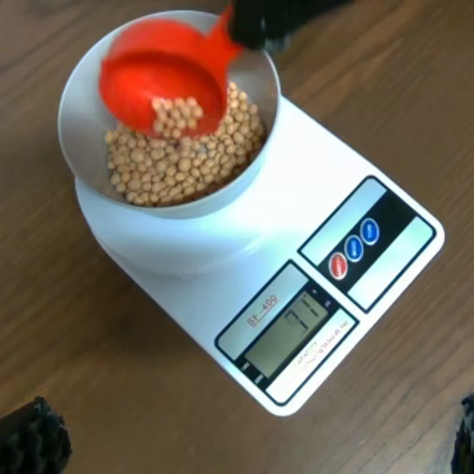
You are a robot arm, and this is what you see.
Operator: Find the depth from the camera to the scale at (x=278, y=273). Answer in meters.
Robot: 0.286 m
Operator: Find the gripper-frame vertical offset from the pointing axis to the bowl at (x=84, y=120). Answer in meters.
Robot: up by 0.027 m
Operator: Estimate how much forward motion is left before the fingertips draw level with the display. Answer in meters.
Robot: 0.165 m
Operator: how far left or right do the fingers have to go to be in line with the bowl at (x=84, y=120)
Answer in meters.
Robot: left by 0.100 m
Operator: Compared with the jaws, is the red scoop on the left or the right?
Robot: left
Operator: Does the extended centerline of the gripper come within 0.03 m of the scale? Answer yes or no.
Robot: no
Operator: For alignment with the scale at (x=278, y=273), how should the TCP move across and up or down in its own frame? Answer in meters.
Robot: right by 0.009 m, down by 0.058 m
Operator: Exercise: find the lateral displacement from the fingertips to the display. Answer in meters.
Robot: right by 0.016 m
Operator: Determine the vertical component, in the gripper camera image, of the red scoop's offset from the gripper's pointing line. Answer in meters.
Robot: up by 0.060 m
